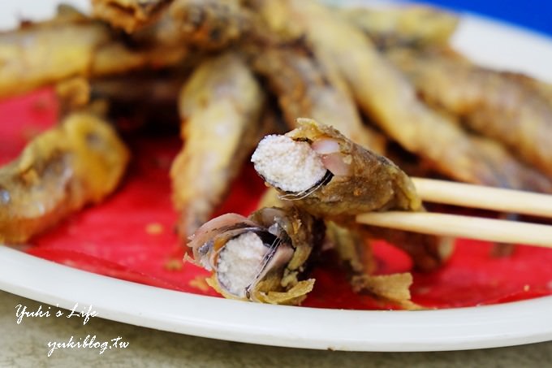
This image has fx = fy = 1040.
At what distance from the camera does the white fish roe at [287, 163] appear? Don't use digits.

ten inches

